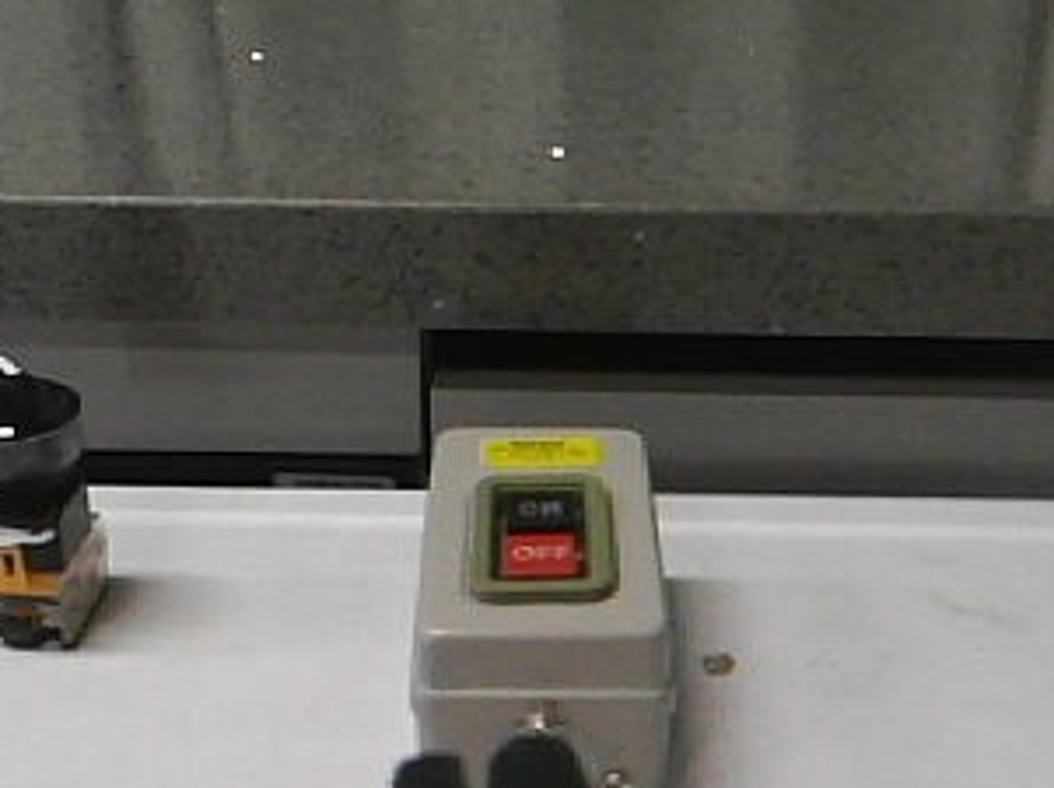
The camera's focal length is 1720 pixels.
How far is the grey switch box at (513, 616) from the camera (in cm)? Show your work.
Actual size ≈ 5.6 cm
Edge pixels: (418, 616), (670, 616)
Size in the image = 670 − 418 = 252 px
Distance from the camera = focal length × actual size ÷ size in the image = 1720 × 5.6 ÷ 252 = 38.2 cm
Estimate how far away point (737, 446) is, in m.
0.531
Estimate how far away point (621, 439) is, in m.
0.455
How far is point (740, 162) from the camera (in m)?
0.522
